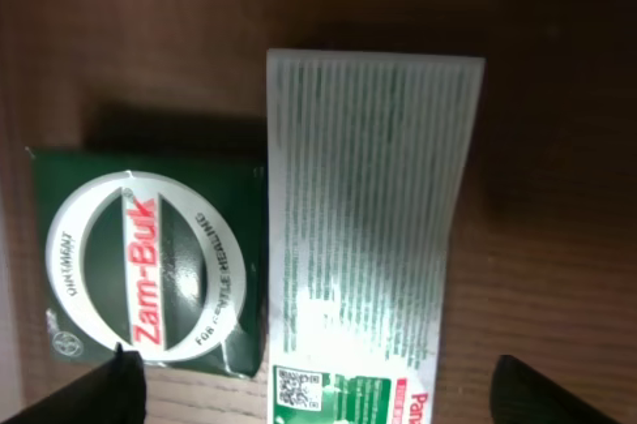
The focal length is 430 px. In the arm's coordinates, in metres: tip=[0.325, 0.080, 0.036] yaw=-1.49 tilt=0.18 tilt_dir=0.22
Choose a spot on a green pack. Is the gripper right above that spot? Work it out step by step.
Green pack: at (152, 221)
Spot straight below the gripper: (319, 338)
Offset right in the picture ≈ -0.045 m
Offset up in the picture ≈ 0.032 m
Picture right, in the arm's axes = (cos(yaw), sin(yaw)) = (cos(-1.49), sin(-1.49)) = (0.081, -0.997)
Picture up, in the arm's axes = (-sin(yaw), cos(yaw)) = (0.997, 0.081)
Move = offset right × picture right + offset up × picture up = -0.045 × (0.081, -0.997) + 0.032 × (0.997, 0.081) = (0.028, 0.047) m
Target = tip + move = (0.325, 0.080) + (0.028, 0.047) = (0.353, 0.127) m
Length of the move = √(0.028² + 0.047²) = 0.055 m
Lined up (within 0.02 m)? 0.055 ≥ 0.02, so no
